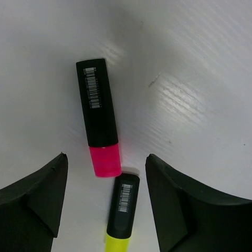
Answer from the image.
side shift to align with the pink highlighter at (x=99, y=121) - left: 6 mm
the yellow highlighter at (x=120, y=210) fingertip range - 88 mm
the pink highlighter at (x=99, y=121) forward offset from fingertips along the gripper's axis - 37 mm
